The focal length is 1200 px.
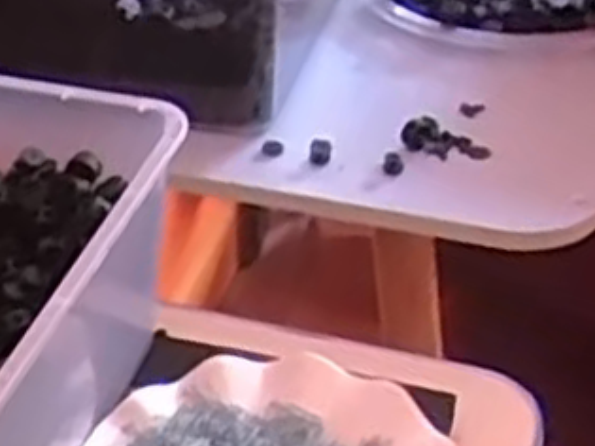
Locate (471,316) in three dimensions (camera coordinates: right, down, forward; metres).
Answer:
(0.131, 0.072, 0.925)

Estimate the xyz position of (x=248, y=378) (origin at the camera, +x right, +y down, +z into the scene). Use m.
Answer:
(-0.026, 0.081, 0.620)

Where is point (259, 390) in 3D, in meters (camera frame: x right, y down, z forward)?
(-0.020, 0.087, 0.618)

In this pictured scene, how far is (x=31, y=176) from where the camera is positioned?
0.632 meters

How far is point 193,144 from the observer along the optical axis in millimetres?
724

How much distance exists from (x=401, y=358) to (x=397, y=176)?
4.28 inches

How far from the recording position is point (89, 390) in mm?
613

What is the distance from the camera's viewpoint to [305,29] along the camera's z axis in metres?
0.859

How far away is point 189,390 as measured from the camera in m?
0.614

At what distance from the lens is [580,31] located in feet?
2.709

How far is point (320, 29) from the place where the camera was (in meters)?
0.849

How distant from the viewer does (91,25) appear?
2.395ft

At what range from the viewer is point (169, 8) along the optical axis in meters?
0.715
